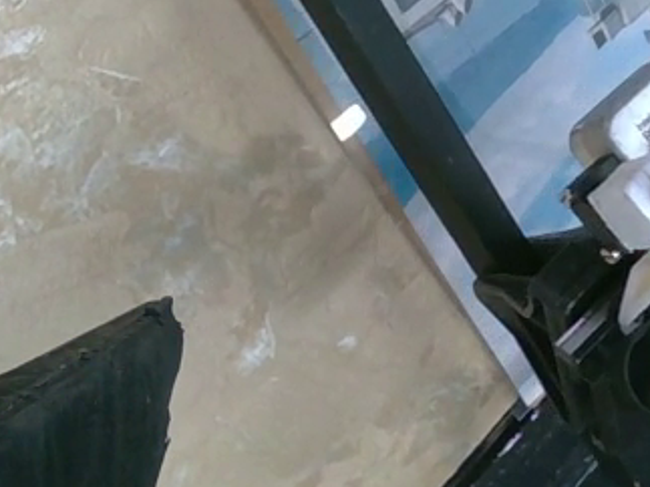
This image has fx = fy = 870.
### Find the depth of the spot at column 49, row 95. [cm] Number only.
36.7

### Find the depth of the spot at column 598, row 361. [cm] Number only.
26.2

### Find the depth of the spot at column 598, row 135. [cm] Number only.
21.5

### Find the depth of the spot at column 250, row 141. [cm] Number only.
40.7

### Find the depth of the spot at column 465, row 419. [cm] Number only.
48.6

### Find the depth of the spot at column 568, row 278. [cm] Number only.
26.6

